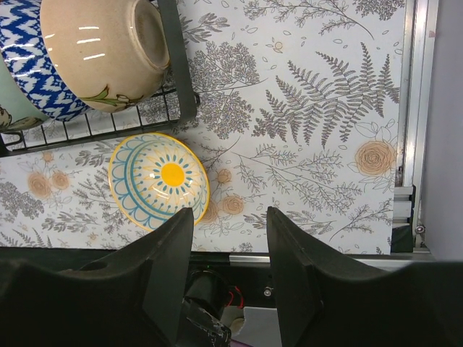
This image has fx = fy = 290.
[INFO] the bowl seen at [106, 47] left/right from fingers (cm): left by 9.7
[INFO] the bowl seen at [106, 47] ahead of fingertips along the tool axis (cm): 13.7
